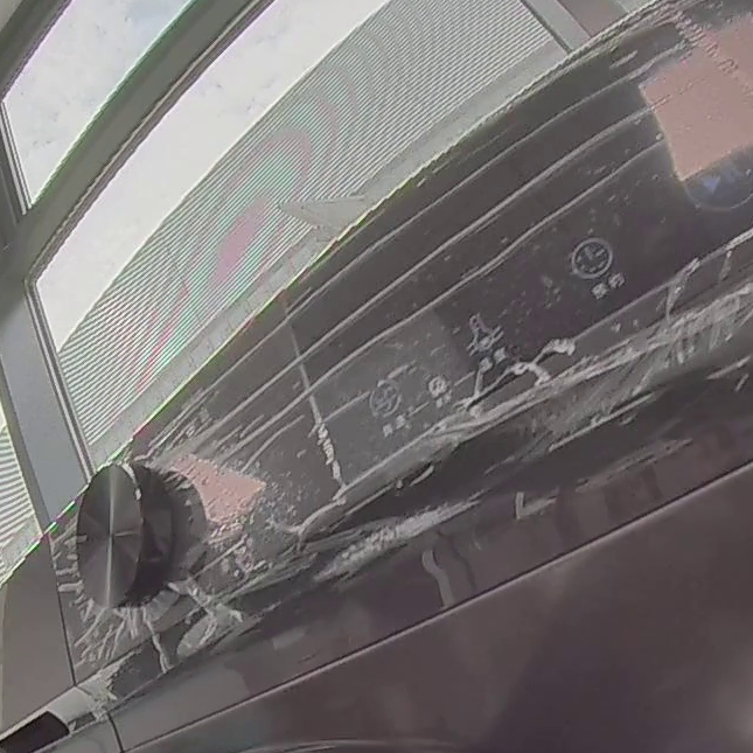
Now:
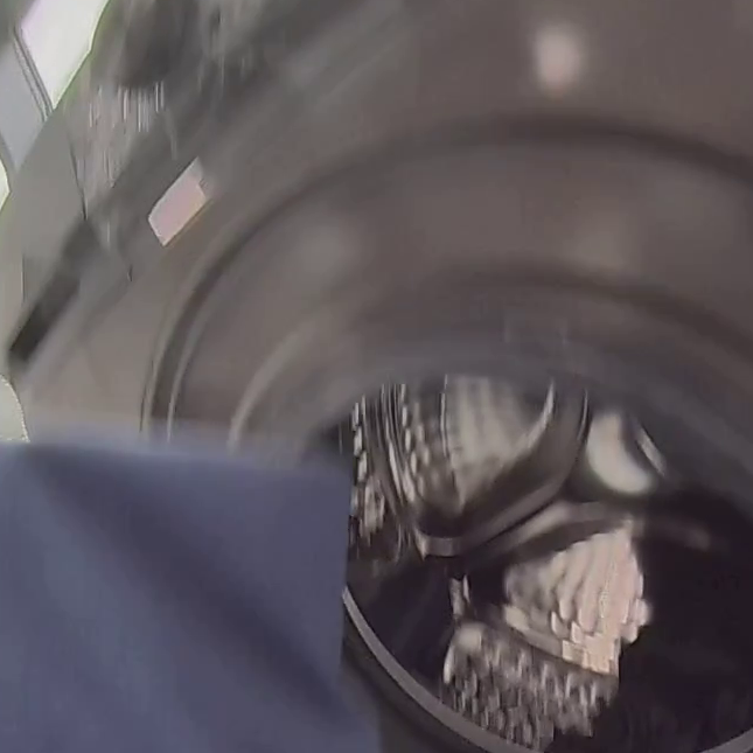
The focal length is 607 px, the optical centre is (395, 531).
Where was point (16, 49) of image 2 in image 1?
[30, 305]
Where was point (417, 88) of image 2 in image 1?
[403, 704]
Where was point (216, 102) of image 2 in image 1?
[203, 637]
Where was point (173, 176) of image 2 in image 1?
[161, 682]
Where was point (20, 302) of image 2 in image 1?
[3, 718]
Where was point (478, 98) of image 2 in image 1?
[465, 730]
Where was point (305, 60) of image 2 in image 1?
[289, 643]
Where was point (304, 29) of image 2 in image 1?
[288, 615]
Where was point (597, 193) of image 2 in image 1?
out of view
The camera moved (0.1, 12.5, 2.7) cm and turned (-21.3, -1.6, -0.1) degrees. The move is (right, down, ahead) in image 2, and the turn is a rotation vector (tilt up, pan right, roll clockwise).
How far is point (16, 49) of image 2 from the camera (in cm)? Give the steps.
Same point in image 1: (30, 305)
Lens distortion: too large to triangulate
Depth: about 115.9 cm
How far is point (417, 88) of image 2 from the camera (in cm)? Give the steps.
Same point in image 1: (403, 704)
Lens distortion: too large to triangulate
Depth: about 16.8 cm
